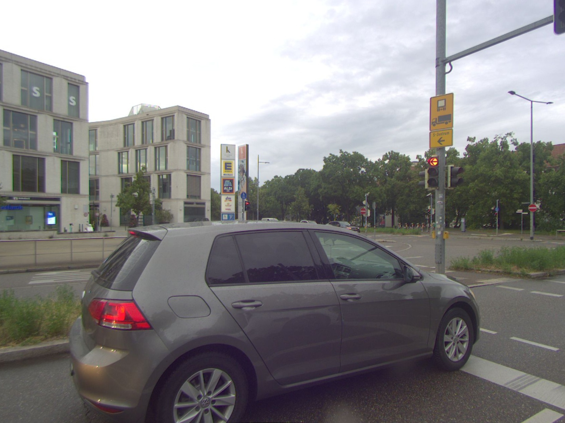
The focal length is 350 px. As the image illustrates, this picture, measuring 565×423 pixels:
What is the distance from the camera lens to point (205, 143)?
5211 centimetres

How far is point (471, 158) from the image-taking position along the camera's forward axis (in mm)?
60813

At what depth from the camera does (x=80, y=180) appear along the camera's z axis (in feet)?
121

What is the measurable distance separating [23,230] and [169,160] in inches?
1052

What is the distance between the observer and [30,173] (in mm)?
36931

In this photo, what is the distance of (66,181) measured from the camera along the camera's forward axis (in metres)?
36.3

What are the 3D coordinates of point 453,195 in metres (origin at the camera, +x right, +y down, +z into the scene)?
(25.41, -2.26, 52.64)

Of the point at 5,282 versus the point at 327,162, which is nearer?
the point at 5,282

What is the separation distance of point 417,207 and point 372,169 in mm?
9651

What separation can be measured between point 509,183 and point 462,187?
628 cm

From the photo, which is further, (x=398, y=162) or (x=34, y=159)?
(x=398, y=162)

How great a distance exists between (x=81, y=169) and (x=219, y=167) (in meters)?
14.8

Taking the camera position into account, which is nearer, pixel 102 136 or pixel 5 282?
pixel 5 282

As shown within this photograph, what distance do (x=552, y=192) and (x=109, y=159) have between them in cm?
6510

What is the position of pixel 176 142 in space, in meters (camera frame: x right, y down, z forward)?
(-14.64, -9.13, 47.64)

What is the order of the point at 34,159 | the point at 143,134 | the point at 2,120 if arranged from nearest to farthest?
the point at 2,120, the point at 34,159, the point at 143,134

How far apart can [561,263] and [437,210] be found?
44.6m

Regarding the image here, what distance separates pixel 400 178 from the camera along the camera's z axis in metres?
63.3

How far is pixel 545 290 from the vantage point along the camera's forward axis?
303 inches

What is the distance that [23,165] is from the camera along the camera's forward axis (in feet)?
120

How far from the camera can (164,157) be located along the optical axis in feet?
162

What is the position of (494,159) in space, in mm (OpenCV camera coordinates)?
(29046, -6864, 48736)

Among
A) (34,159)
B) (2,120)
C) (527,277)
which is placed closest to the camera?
(527,277)
